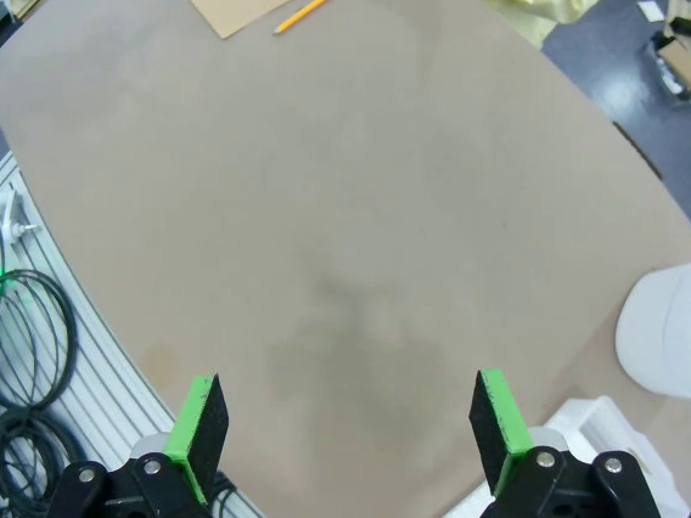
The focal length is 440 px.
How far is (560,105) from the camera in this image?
46.1 cm

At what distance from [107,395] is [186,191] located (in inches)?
13.61

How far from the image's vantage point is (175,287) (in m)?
0.441

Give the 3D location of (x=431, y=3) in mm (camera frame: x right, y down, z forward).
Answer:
(106, -322, 485)

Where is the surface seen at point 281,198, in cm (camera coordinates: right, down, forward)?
(-6.6, -6.2, 45.1)

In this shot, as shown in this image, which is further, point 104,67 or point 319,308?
point 104,67

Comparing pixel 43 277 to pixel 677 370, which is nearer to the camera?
pixel 677 370

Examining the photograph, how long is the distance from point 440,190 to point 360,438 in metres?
0.265

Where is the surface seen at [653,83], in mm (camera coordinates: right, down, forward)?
(1304, -748, 1445)

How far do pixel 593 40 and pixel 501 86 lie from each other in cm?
149.6

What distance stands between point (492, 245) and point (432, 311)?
0.307ft

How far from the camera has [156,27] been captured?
19.39 inches

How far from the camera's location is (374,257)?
0.440m

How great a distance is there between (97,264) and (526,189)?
0.482 metres

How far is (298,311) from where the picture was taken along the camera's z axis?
434mm

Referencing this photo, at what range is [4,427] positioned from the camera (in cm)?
52.3

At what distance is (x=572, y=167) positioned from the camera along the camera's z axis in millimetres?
449

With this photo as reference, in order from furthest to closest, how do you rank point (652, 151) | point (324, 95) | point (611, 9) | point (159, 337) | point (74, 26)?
point (611, 9), point (652, 151), point (74, 26), point (324, 95), point (159, 337)

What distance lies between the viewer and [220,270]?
44.3 cm

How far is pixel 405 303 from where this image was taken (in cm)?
43.2

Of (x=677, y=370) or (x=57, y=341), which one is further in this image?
(x=57, y=341)

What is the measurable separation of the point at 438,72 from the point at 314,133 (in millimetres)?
161

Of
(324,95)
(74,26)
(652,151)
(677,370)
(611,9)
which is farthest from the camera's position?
(611,9)
